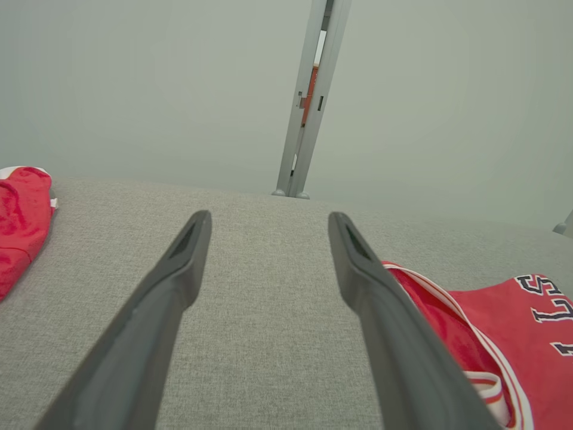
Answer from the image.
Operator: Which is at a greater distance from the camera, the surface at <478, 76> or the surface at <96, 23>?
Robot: The surface at <478, 76>
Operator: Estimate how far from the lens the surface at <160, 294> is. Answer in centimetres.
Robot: 7.0 cm
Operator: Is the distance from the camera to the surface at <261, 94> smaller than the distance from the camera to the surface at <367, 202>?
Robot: Yes
